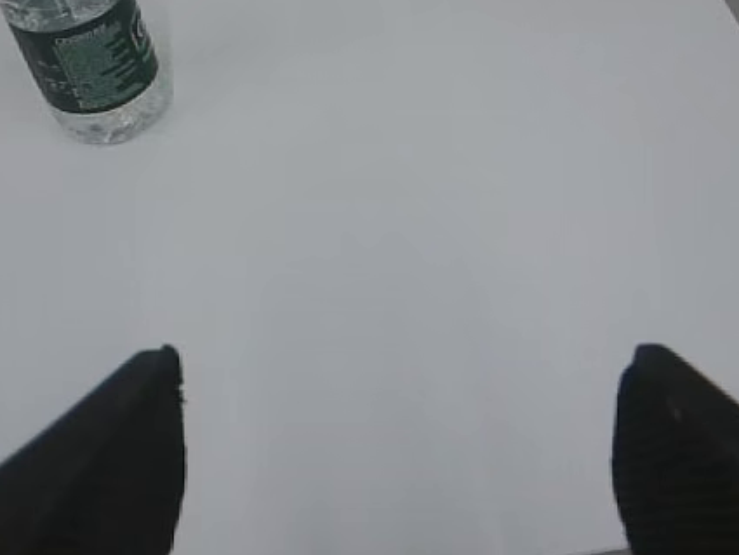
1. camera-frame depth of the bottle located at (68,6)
37.8 cm
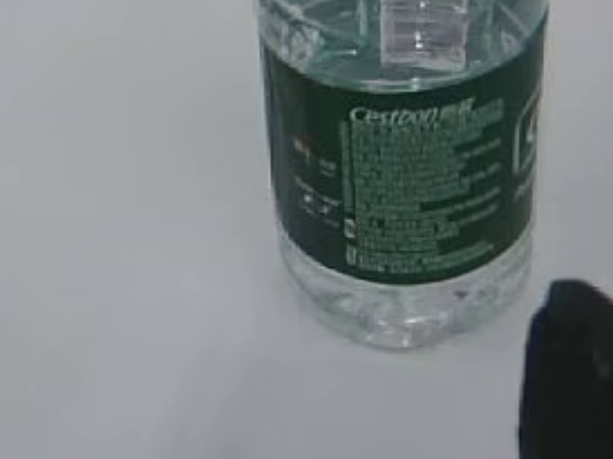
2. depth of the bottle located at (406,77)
20.3 cm
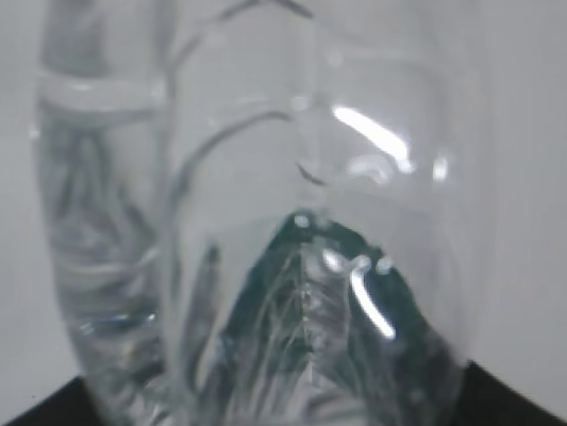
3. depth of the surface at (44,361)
22.9 cm
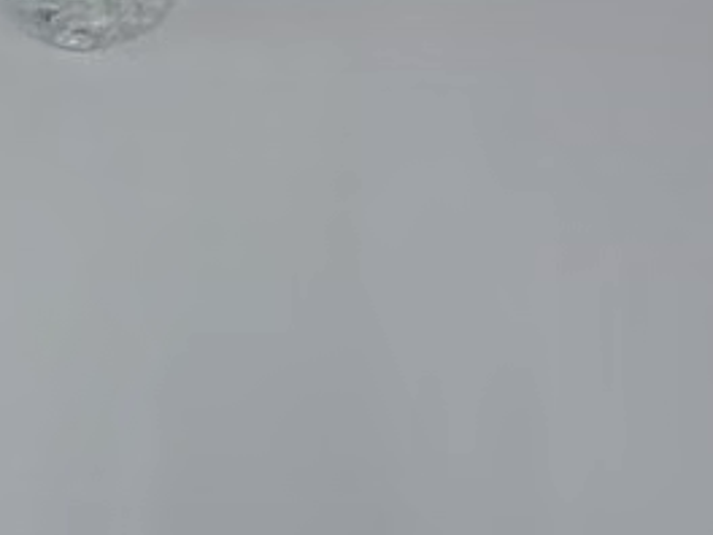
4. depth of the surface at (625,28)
46.1 cm
